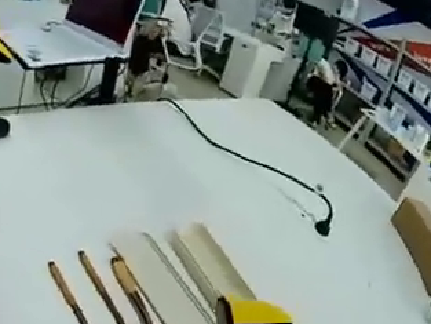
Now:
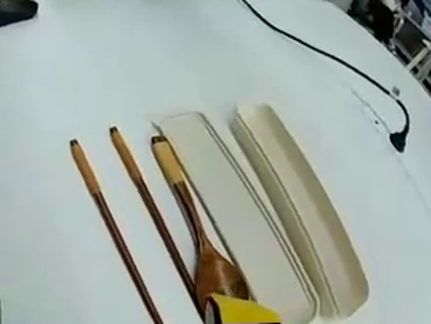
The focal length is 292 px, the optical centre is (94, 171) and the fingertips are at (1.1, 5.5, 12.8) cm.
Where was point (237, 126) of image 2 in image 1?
[176, 243]
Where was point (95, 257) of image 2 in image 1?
out of view
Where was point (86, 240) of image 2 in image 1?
out of view
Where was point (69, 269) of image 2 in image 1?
out of view
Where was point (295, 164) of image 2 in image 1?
[224, 269]
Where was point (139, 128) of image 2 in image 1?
[100, 250]
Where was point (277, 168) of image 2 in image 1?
[208, 275]
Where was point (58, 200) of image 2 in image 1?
[44, 309]
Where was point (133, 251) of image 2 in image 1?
out of view
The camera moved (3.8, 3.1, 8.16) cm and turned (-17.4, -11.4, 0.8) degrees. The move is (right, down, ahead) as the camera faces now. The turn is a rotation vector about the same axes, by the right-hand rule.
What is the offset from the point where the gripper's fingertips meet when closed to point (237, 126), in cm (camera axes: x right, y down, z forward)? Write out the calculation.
Match in image 1: (176, 243)
Lens distortion: too large to triangulate
Estimated depth ~ 28.9 cm
Right of the camera ~ 15.5 cm
Down from the camera ~ -4.9 cm
Offset = (right, down, depth) - fingertips = (15.5, -4.9, 28.9) - (1.1, 5.5, 12.8) = (14.4, -10.4, 16.1) cm
Between the fingers? no
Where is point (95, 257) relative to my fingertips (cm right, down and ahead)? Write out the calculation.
Match in image 1: out of view, so can't triangulate
Estimated depth ~ 21.3 cm
Right of the camera = (x - centre x) * depth / focal length = (95 - 94) * 21.3 / 292 = 0.1 cm
Down from the camera = (y - centre y) * depth / focal length = (257 - 171) * 21.3 / 292 = 6.3 cm
Offset = (right, down, depth) - fingertips = (0.1, 6.3, 21.3) - (1.1, 5.5, 12.8) = (-1.0, 0.8, 8.5) cm
Between the fingers? no
